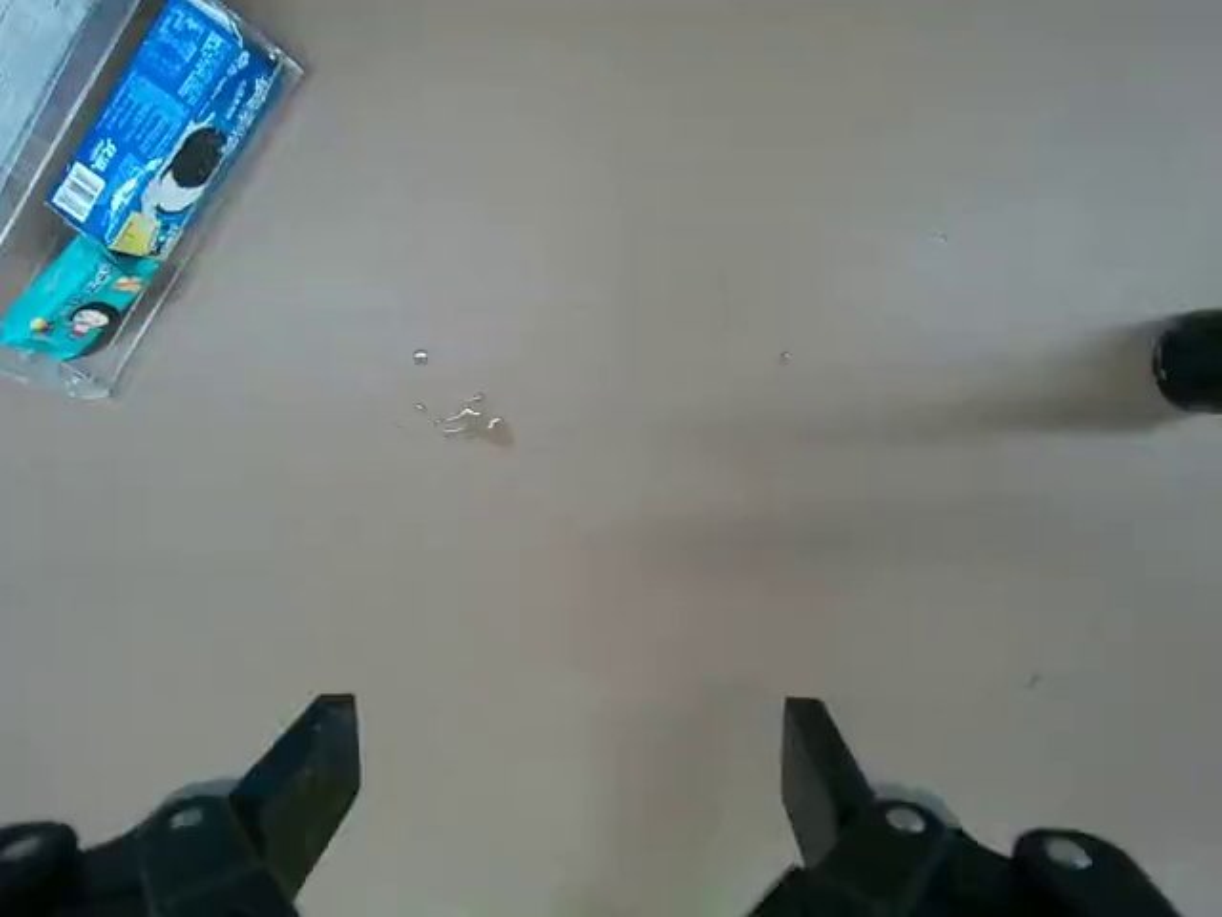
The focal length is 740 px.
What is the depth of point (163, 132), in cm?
51.5
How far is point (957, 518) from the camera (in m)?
0.639
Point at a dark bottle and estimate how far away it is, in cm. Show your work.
Position in the image: (1190, 344)
Edge pixels: (1187, 314), (1187, 409)
Apparent size = 409 − 314 = 95 px
True size ≈ 8.0 cm
Distance = focal length × true size / apparent size = 740 × 8.0 / 95 = 62.3 cm
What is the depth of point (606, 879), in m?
0.687
